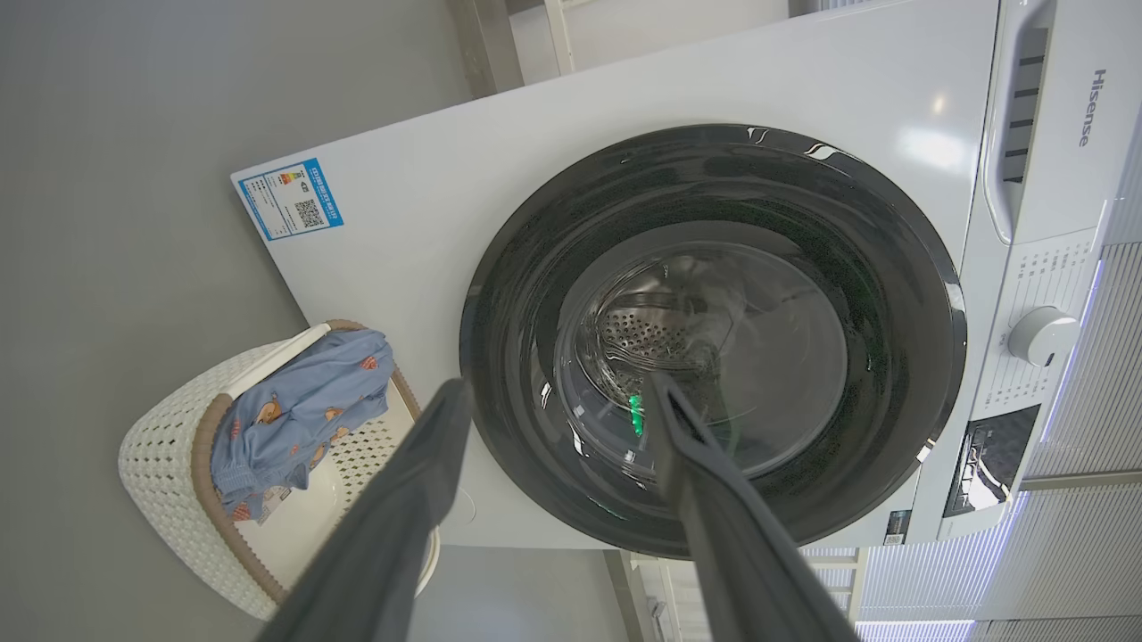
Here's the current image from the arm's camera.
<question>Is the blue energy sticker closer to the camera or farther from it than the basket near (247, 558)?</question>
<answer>farther</answer>
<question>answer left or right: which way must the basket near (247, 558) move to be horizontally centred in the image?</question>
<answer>right</answer>
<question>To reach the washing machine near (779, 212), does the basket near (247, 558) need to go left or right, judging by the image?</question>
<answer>right</answer>
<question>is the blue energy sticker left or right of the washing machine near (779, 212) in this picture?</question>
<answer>left</answer>
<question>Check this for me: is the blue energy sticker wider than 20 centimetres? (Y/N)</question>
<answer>N</answer>
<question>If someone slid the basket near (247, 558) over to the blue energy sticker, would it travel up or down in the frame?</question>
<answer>up</answer>
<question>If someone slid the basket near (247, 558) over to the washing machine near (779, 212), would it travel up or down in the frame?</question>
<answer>up</answer>
